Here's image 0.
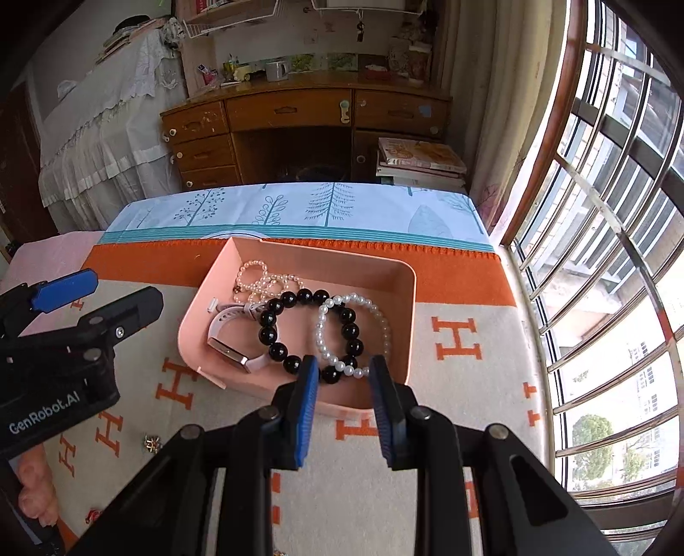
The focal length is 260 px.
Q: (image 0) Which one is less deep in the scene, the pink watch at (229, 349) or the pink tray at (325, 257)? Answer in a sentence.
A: The pink watch is nearer the lens.
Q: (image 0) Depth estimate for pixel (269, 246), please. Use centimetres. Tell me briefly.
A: 23.6 centimetres from the camera.
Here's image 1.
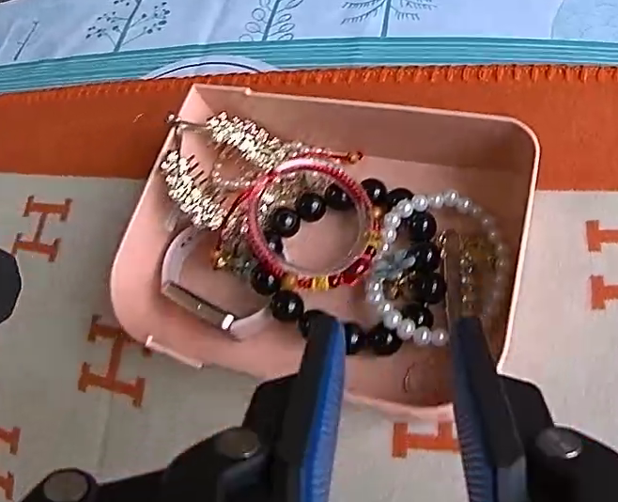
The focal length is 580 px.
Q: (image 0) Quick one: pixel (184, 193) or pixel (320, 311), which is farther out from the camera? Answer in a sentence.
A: Pixel (184, 193) is deeper.
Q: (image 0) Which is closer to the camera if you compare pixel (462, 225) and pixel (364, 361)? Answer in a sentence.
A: That would be pixel (364, 361).
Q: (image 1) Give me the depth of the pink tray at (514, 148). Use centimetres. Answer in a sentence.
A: I'd say 24.1 centimetres.
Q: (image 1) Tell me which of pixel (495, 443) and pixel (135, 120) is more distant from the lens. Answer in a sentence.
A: That's pixel (135, 120).
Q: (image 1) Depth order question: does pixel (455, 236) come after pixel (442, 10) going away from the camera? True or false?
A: False
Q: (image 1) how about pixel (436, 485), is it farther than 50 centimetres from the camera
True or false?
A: False
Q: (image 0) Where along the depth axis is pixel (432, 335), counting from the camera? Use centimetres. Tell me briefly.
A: Looks like 22.9 centimetres.
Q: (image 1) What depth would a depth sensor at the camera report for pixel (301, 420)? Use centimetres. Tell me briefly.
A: 9.1 centimetres or so.
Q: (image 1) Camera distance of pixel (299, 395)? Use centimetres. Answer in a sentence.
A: Its depth is about 9.7 centimetres.
